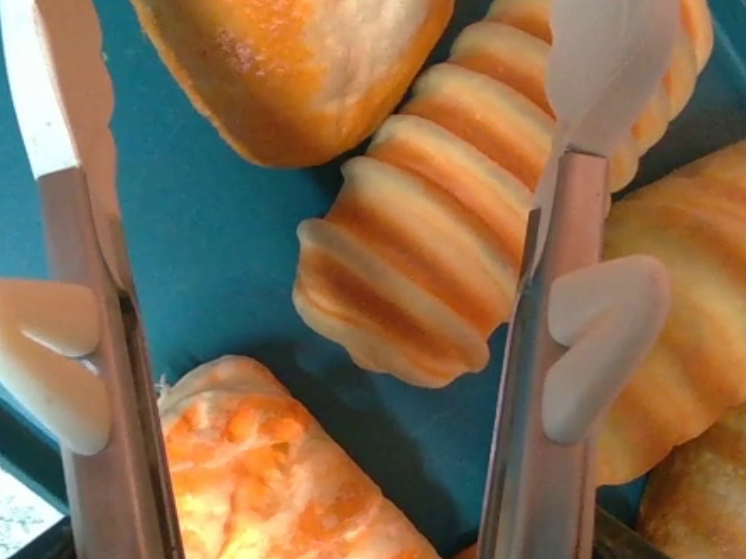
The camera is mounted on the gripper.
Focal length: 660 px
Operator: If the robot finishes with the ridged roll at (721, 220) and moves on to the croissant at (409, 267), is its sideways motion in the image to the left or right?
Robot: left
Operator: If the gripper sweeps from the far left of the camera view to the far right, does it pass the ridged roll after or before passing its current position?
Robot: after
